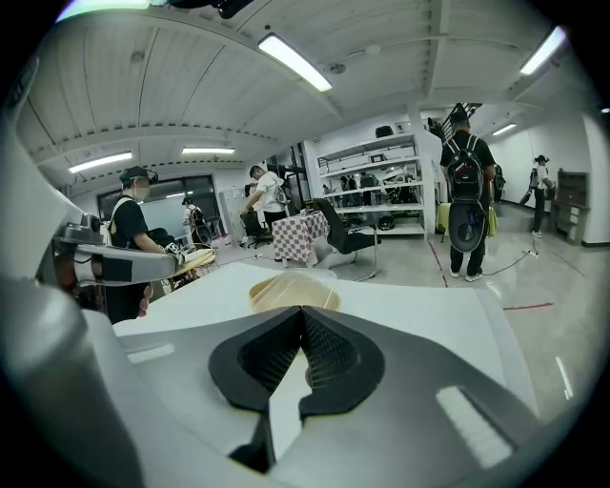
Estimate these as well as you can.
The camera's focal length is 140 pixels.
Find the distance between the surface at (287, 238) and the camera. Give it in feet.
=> 6.7 feet
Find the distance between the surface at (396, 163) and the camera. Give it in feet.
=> 7.2 feet
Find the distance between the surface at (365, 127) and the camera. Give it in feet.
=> 19.4 feet
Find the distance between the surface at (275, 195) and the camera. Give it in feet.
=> 7.8 feet
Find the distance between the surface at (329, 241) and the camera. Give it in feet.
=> 5.9 feet
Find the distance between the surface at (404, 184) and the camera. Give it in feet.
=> 6.8 feet
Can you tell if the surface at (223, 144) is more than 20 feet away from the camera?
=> no
